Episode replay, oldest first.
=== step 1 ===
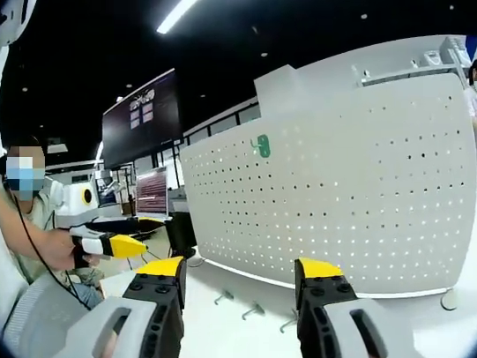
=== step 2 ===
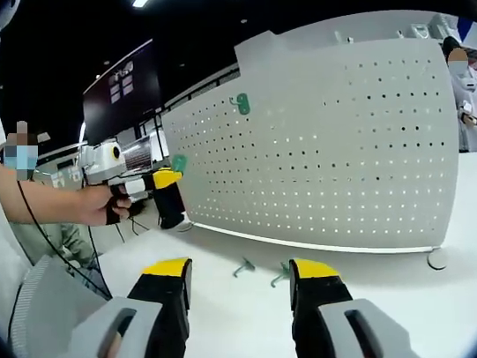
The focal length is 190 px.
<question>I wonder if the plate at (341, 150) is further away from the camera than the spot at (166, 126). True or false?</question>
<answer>False.</answer>
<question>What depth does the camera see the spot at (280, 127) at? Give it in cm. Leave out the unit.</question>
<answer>32.2</answer>
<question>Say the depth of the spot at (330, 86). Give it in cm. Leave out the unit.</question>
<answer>24.4</answer>
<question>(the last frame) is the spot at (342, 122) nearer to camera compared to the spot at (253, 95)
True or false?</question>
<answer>True.</answer>
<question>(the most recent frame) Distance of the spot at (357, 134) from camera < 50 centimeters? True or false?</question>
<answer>True.</answer>
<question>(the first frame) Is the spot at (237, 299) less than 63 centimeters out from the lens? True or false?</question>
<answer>True.</answer>
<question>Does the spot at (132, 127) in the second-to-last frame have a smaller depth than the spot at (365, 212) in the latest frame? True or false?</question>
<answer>False.</answer>
